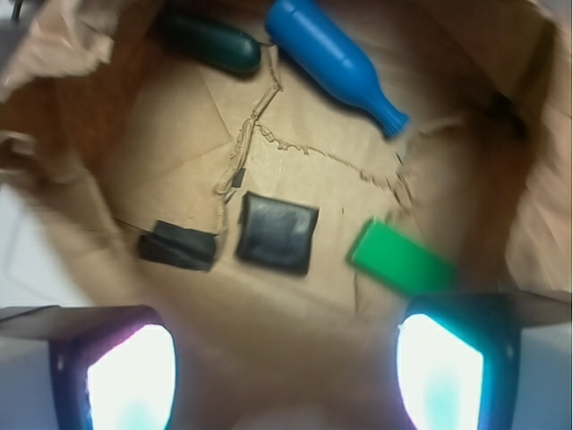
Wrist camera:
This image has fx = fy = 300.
### Estimate how far from the lens pixel (428,238) is. Use centimetres. Roughly is fine.
Somewhere near 19 cm.

### Give me the range from the camera to pixel (393,124). Use centimetres. Roughly is fine.
Roughly 19 cm from the viewpoint.

### What distance is pixel (125,203) from the camera at (centimetres)? Roughly is fine.
Somewhere near 20 cm.

### Report the point-to-point distance between pixel (393,124) and pixel (125,203). Use centimetres. Roughly is fine.
About 19 cm, straight-line.

### Estimate depth: pixel (477,121). Use centimetres. Roughly is fine.
The camera is 19 cm from pixel (477,121).

### What is the Euclidean distance between pixel (428,238) and pixel (35,281) (centimetres)? Roughly is fine.
Looks like 28 cm.

### How far away does pixel (534,77) sit from the point where this was shot (centimetres)? Roughly is fine.
Somewhere near 12 cm.

### does pixel (32,30) sit closer to the lens than pixel (35,281) does
Yes

